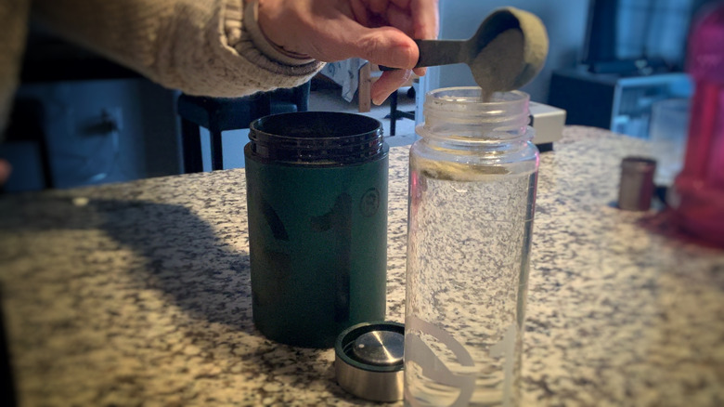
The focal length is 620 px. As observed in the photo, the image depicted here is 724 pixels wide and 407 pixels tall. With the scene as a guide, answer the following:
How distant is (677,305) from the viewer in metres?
0.33

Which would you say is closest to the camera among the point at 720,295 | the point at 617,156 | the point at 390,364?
the point at 720,295

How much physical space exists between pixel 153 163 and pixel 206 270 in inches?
9.1

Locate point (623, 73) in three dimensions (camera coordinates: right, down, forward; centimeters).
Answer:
(16, -8, 38)

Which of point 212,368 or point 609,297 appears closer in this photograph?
point 609,297

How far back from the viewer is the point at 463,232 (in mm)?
572

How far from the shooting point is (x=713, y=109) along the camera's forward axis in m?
0.30

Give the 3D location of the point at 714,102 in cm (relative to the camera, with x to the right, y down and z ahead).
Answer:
(17, -5, 30)

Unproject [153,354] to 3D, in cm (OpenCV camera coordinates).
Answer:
(-19, 14, 57)

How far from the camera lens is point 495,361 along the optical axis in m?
0.52

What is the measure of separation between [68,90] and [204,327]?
0.32 m

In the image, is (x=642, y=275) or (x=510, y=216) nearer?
(x=642, y=275)

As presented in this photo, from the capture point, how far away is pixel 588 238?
16.7 inches

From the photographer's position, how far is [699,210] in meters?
0.31

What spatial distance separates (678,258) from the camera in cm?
32

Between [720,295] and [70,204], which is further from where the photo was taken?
[70,204]

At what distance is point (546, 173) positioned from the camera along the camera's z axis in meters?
1.01

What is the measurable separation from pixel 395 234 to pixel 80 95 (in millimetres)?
517

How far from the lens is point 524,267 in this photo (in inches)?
20.3

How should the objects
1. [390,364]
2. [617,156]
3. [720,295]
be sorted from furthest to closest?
[390,364] → [617,156] → [720,295]

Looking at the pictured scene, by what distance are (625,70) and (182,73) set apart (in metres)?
0.35

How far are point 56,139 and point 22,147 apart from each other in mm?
30

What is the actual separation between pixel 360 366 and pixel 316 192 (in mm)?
157
